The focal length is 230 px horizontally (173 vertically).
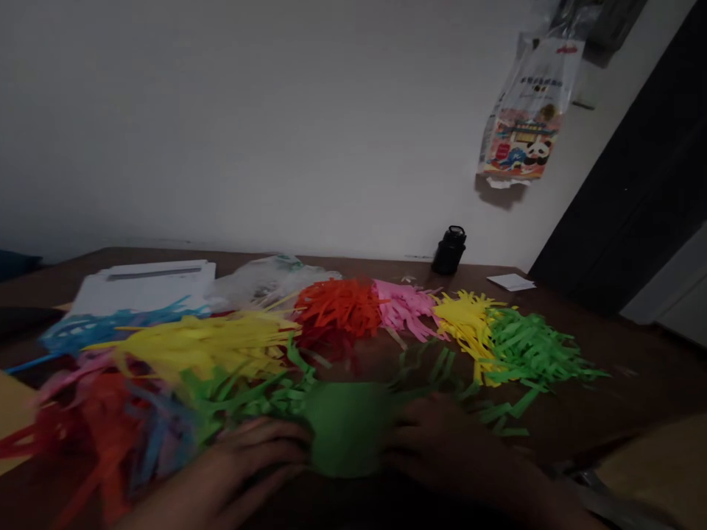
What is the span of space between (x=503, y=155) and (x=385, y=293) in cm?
59.0

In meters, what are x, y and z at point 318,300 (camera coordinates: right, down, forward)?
(-0.059, 0.088, 0.472)

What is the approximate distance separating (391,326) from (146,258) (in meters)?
2.593

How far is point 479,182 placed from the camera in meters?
0.642

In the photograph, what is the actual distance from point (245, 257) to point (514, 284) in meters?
1.023

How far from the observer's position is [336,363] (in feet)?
1.265

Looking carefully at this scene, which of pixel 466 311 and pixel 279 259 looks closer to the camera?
pixel 466 311

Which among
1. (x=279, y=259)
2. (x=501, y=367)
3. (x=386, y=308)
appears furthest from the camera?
(x=279, y=259)

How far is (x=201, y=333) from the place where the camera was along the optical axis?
0.350 metres

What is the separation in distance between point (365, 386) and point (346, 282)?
0.264 meters

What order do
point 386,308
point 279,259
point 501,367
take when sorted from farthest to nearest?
point 279,259
point 386,308
point 501,367

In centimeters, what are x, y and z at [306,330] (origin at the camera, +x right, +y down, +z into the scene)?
(-6.9, 14.0, 41.2)

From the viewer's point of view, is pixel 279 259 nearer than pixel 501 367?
No

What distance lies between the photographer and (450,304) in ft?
1.754

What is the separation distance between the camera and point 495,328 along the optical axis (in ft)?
1.364

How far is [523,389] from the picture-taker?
1.026ft

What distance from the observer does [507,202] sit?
700 mm

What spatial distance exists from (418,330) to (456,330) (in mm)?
79

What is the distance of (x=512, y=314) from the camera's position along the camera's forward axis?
41.6cm

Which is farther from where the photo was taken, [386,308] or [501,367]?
[386,308]

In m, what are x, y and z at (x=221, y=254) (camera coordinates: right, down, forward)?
(-0.532, -0.058, 1.189)

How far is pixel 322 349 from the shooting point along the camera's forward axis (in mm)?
407

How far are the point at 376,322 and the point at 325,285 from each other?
5.81 inches
